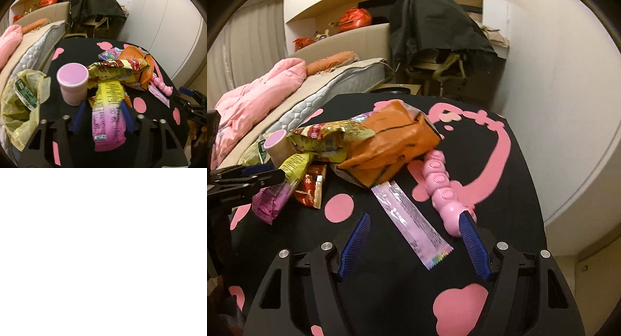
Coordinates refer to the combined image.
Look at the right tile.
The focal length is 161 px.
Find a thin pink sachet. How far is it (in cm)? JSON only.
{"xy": [411, 222], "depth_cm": 17.3}
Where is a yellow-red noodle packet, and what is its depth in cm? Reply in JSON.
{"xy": [328, 142], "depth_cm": 18.5}
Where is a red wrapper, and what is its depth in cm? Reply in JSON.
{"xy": [310, 189], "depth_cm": 18.6}
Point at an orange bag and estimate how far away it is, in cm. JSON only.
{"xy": [388, 147], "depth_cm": 19.0}
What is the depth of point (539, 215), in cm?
19.6
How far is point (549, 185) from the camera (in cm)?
38.5
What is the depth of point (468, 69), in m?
0.85
